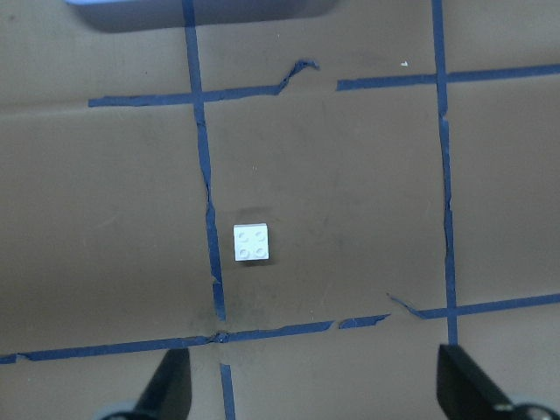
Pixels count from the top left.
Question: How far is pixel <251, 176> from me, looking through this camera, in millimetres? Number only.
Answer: 395

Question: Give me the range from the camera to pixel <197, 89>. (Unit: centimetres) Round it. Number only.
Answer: 38

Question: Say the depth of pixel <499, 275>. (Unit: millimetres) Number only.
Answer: 420

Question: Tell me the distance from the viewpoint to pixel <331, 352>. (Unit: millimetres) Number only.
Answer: 415

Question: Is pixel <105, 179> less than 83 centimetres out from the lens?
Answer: Yes.

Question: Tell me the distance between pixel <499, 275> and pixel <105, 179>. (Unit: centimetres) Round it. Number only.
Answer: 41

